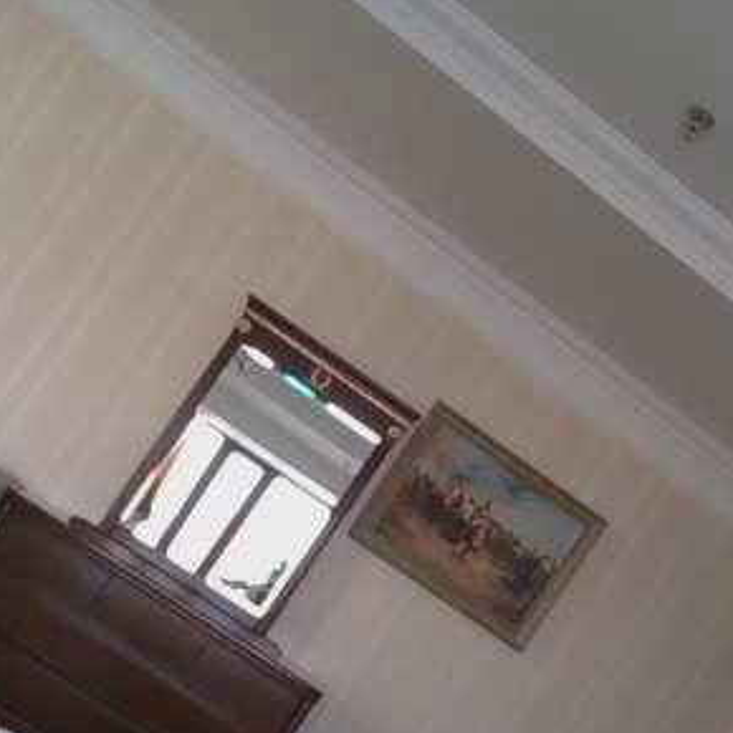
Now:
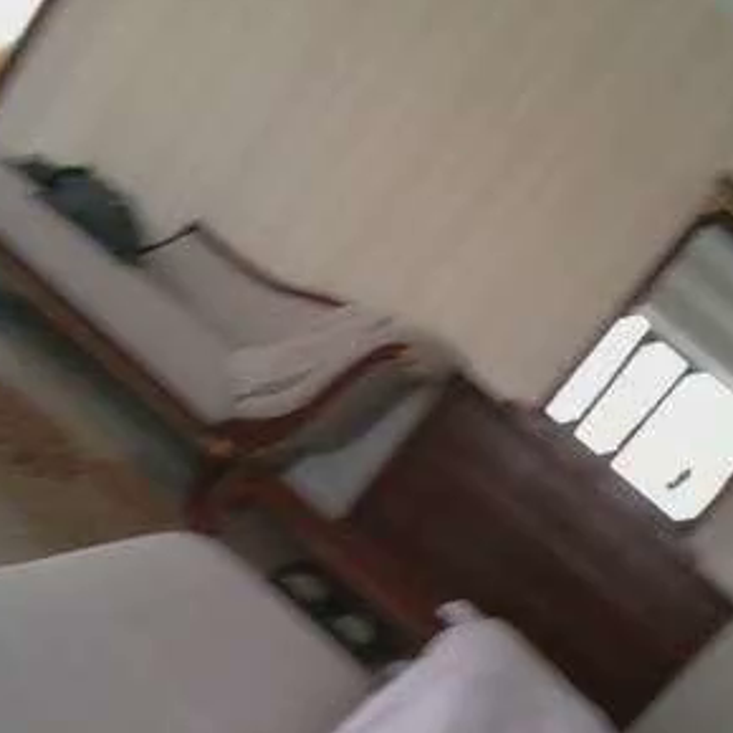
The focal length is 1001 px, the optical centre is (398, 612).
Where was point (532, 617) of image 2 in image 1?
[117, 732]
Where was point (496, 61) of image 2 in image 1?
[18, 191]
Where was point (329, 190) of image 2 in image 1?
out of view
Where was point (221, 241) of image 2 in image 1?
out of view
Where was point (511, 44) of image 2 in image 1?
[32, 175]
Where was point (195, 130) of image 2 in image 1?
out of view
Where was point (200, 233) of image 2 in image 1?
out of view
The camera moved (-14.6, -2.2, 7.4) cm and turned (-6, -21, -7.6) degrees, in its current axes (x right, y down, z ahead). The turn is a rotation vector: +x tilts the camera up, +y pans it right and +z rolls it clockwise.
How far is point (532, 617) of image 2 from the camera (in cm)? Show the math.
Match in image 1: (117, 732)
Lens distortion: small
With the camera's turn undone = (117, 732) rotated by (6, 21, 7.6) degrees = (485, 611)
Parallax in x = 485 - 532 = -47 px
Pixels from centre = 485 - 398 = 87 px
Depth = (focal length * move right - pixels from centre * move ahead) / parallax = (1001 * (-14.6) - 87 * 7.4) / (-47) = (-14614.6 - 643.8) / (-47) = -15258.4 / (-47) = 324.6 cm
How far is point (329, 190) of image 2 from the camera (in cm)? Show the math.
Match in image 1: out of view, so can't triangulate
Depth by eye ~ 355.0 cm
